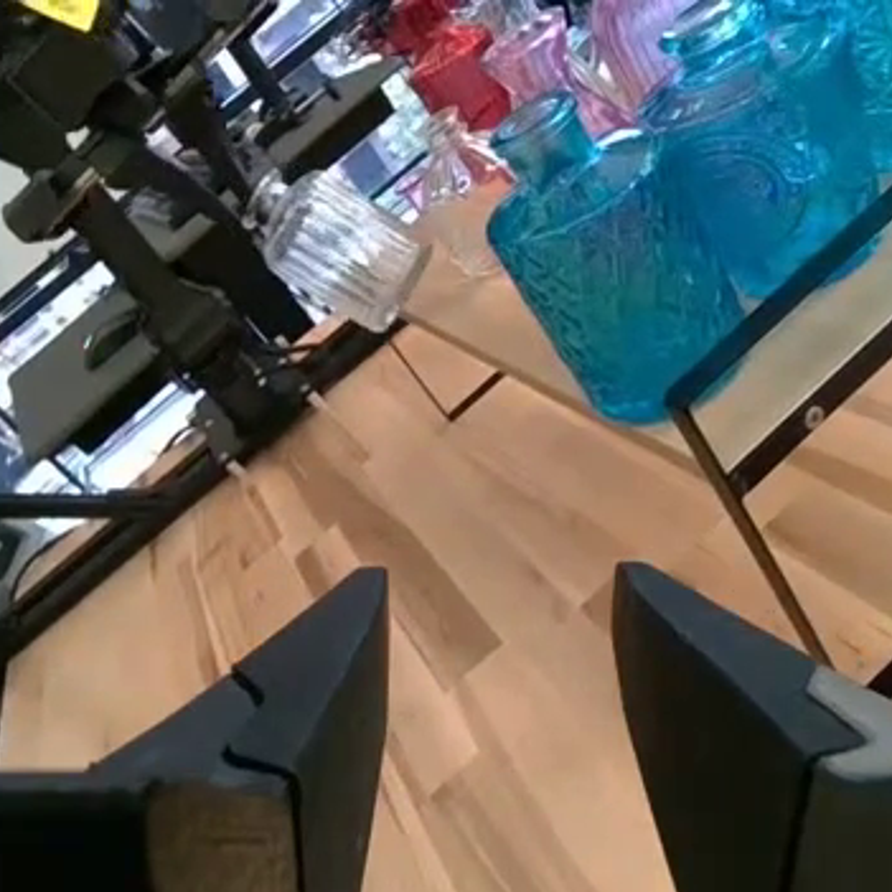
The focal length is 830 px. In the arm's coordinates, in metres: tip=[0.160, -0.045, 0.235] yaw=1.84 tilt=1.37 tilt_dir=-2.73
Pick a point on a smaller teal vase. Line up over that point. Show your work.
Smaller teal vase: at (608, 263)
Where the gripper would land: below the image
Offset right in the image ≈ 0.027 m
Offset up in the image ≈ 0.166 m
Image right, in the arm's axes = (cos(yaw), sin(yaw)) = (cos(1.84), sin(1.84)) = (-0.266, 0.964)
Image up, in the arm's axes = (-sin(yaw), cos(yaw)) = (-0.964, -0.266)
Move = offset right × image right + offset up × image up = 0.027 × (-0.266, 0.964) + 0.166 × (-0.964, -0.266) = (-0.167, -0.018) m
Goal = tip + move = (0.160, -0.045) + (-0.167, -0.018) = (-0.007, -0.063) m
Distance to move = √((-0.167)² + (-0.018)²) = 0.168 m
Lined up before the move (within 0.02 m)? 0.168 ≥ 0.02, so no
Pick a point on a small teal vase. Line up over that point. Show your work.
Small teal vase: at (756, 123)
Where the gripper would land: below the image
Offset right in the image ≈ 0.084 m
Offset up in the image ≈ 0.182 m
Image right, in the arm's axes = (cos(yaw), sin(yaw)) = (cos(1.84), sin(1.84)) = (-0.266, 0.964)
Image up, in the arm's axes = (-sin(yaw), cos(yaw)) = (-0.964, -0.266)
Move = offset right × image right + offset up × image up = 0.084 × (-0.266, 0.964) + 0.182 × (-0.964, -0.266) = (-0.198, 0.033) m
Goal = tip + move = (0.160, -0.045) + (-0.198, 0.033) = (-0.038, -0.012) m
Distance to move = √((-0.198)² + 0.033²) = 0.201 m
Lined up before the move (within 0.02 m)? 0.201 ≥ 0.02, so no
